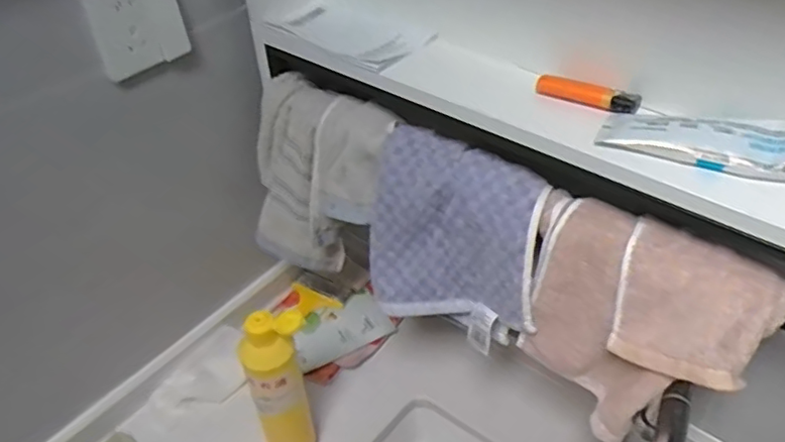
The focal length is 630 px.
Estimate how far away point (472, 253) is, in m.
0.57
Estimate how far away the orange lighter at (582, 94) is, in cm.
51.5
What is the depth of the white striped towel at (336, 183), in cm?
70.4
